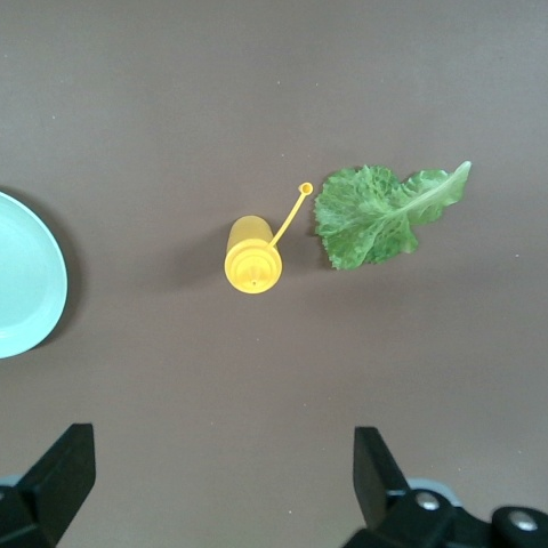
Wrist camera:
If you had to point to where the lettuce isn't, would you point right or left of centre?
Options: right | left

left

If you rotated the image a half turn, which side of the lettuce would the yellow squeeze bottle near (252, 263) be on, left or right?
Options: left | right

right

